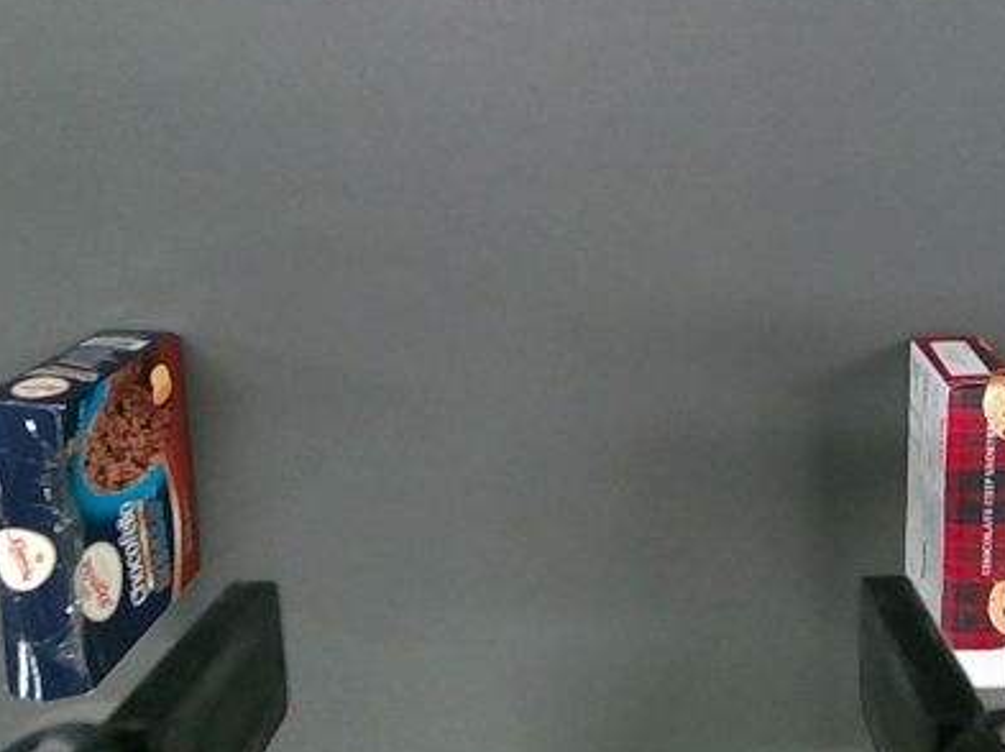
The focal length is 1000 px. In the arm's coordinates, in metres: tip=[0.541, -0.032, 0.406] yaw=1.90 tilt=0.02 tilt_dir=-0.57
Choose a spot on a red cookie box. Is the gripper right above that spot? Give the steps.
Red cookie box: pixel (962, 484)
Going straight down, the gripper lands at: (622, 228)
Offset right in the image ≈ 0.171 m
Offset up in the image ≈ -0.120 m
Image right, in the arm's axes = (cos(yaw), sin(yaw)) = (cos(1.90), sin(1.90)) = (-0.323, 0.946)
Image up, in the arm's axes = (-sin(yaw), cos(yaw)) = (-0.946, -0.323)
Move = offset right × image right + offset up × image up = 0.171 × (-0.323, 0.946) + (-0.120) × (-0.946, -0.323) = (0.058, 0.201) m
Goal = tip + move = (0.541, -0.032) + (0.058, 0.201) = (0.599, 0.169) m
Distance to move = √(0.058² + 0.201²) = 0.209 m
Lined up (within 0.02 m)? 0.209 ≥ 0.02, so no
